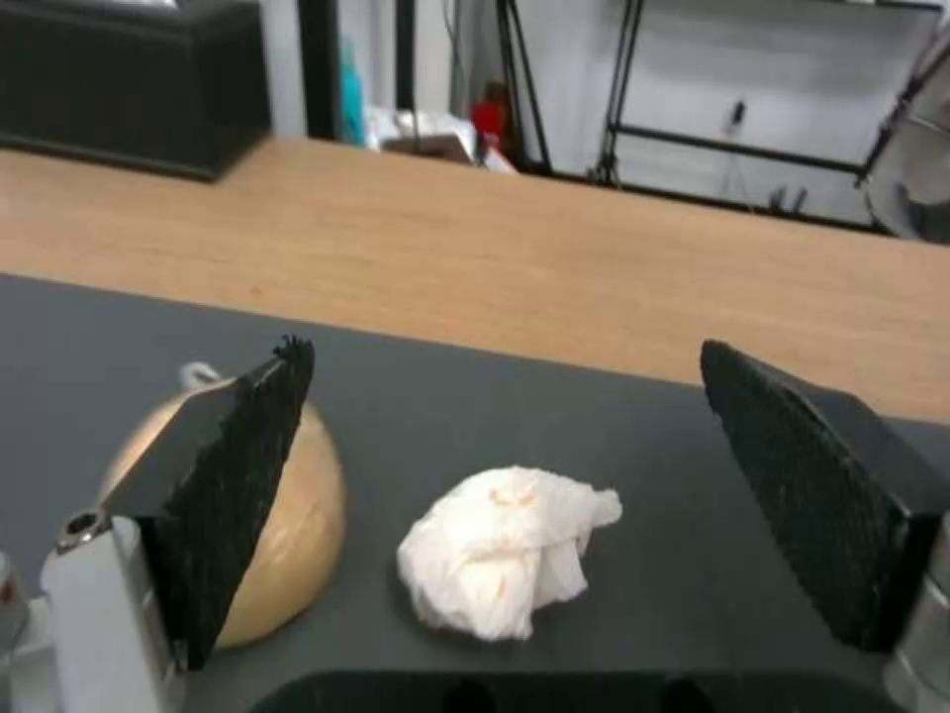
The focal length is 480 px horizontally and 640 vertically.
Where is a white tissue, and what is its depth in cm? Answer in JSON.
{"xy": [493, 553], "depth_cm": 17.3}
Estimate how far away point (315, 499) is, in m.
0.167
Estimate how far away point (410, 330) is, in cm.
31.2
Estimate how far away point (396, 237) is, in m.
0.386
